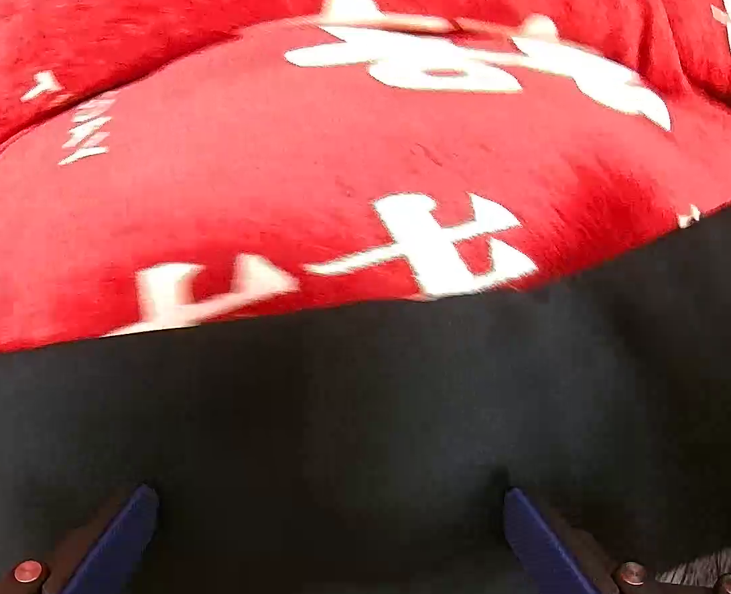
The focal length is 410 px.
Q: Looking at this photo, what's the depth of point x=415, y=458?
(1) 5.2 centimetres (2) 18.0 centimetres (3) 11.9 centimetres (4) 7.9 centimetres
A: (3)
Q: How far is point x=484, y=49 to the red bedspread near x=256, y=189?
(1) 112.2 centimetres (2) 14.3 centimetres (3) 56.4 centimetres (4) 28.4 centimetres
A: (4)
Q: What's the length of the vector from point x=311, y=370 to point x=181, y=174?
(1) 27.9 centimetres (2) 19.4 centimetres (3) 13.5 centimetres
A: (3)
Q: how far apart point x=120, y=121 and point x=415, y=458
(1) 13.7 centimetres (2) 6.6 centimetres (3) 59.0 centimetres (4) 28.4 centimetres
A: (4)
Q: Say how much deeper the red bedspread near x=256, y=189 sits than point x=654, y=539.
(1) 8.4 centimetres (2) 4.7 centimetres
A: (1)
